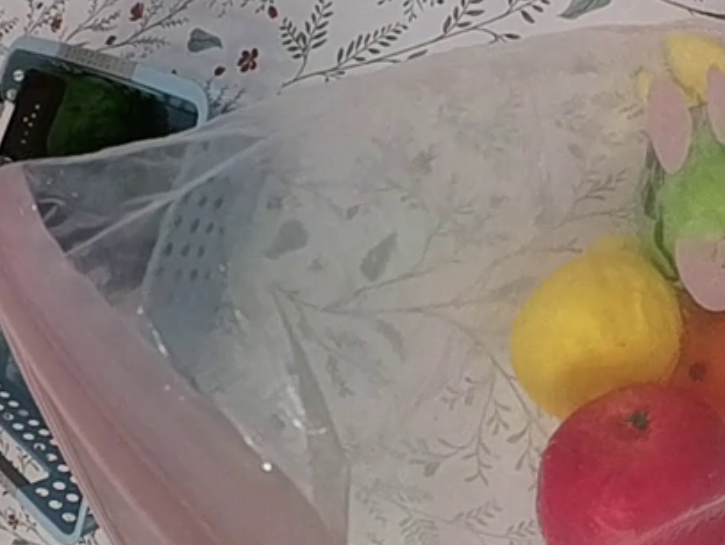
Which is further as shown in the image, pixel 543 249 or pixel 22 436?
pixel 22 436

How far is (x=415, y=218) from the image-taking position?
0.328m

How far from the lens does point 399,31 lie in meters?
0.342

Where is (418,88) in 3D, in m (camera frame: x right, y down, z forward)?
(0.032, -0.103, 0.331)

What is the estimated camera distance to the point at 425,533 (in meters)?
0.322

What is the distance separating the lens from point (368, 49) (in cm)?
34.9

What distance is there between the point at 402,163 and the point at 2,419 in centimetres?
35.6

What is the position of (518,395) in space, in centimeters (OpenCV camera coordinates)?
(8.2, 6.5, 31.0)

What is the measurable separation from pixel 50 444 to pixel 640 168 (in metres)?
0.436

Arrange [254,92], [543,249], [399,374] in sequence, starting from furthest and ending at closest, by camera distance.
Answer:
[254,92] > [399,374] > [543,249]

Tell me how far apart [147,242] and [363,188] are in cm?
12.2

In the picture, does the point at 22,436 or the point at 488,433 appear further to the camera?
the point at 22,436

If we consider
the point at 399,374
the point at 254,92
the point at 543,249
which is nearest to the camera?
the point at 543,249

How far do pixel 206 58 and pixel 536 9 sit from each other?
223mm

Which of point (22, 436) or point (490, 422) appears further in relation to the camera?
point (22, 436)

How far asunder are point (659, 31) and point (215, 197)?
263 millimetres

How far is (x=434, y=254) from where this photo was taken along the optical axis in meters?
0.325

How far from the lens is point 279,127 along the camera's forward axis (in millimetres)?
343

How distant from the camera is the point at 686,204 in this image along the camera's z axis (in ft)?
0.848

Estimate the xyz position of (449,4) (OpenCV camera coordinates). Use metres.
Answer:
(0.052, -0.155, 0.330)

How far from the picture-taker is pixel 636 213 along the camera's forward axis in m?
0.281

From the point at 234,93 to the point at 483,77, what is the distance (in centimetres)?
16.4

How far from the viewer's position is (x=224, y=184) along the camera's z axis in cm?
33.6
